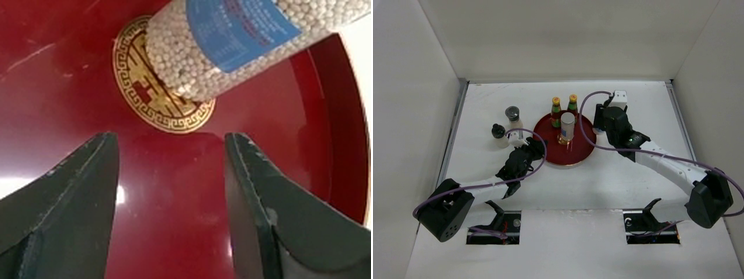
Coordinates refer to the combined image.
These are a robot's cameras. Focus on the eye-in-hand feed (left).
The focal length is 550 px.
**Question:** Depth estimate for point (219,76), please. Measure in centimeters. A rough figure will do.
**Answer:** Point (219,76) sits about 28 cm away.

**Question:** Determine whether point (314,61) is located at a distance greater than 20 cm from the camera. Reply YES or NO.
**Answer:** YES

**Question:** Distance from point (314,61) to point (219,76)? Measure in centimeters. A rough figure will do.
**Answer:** About 14 cm.

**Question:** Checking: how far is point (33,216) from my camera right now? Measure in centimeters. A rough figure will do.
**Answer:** Its depth is about 9 cm.

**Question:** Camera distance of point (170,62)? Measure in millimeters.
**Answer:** I'd estimate 282 mm.

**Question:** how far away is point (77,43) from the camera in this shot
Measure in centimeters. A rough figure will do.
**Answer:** That's 27 cm.

